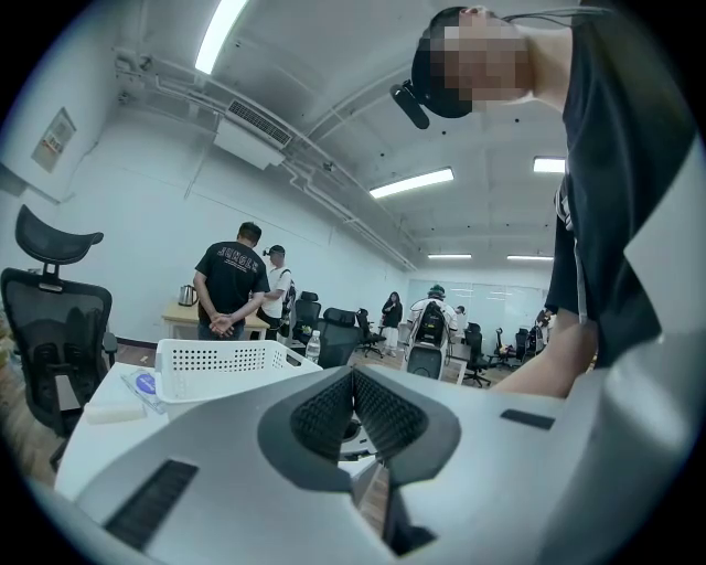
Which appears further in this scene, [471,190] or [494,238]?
[494,238]

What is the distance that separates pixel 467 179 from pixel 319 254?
3354 mm

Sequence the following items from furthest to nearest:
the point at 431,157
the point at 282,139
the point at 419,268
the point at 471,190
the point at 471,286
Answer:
the point at 419,268 → the point at 471,286 → the point at 471,190 → the point at 431,157 → the point at 282,139

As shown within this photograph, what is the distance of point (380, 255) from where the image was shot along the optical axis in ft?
16.53

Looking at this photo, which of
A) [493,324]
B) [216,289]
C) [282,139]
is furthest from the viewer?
[493,324]

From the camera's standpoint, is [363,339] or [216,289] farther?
[363,339]

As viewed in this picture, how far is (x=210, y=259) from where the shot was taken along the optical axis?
3.275 ft

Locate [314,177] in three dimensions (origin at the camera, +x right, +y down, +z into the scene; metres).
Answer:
(-0.641, -1.830, 2.559)

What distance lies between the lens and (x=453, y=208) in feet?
11.66

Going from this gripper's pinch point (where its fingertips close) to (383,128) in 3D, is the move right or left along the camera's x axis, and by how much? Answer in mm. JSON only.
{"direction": "right", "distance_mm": 467}

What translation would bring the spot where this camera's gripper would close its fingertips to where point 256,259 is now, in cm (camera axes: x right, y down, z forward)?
(-79.2, -24.4, 114.3)

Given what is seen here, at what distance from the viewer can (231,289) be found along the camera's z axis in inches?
43.05

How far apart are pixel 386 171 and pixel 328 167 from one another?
1.51 meters

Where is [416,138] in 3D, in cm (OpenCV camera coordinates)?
(100.8, -227.5, 203.8)

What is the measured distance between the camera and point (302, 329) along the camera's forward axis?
2.79m

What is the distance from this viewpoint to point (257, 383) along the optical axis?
479 millimetres

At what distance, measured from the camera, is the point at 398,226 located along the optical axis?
4669 millimetres

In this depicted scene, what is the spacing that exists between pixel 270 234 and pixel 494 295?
617.6cm

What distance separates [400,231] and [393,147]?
9.224ft

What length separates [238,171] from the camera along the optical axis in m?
2.04

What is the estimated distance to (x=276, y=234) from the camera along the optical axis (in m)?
2.67

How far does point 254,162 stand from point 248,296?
216.8 cm

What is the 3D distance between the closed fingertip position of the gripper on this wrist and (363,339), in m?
3.80

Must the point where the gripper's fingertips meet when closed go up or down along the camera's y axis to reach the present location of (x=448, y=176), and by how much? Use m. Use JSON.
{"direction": "up", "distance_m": 1.402}

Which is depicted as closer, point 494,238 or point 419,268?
point 494,238

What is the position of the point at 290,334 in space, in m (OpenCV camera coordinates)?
(-1.127, 0.952, 2.886)

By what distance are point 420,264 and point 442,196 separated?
3091mm
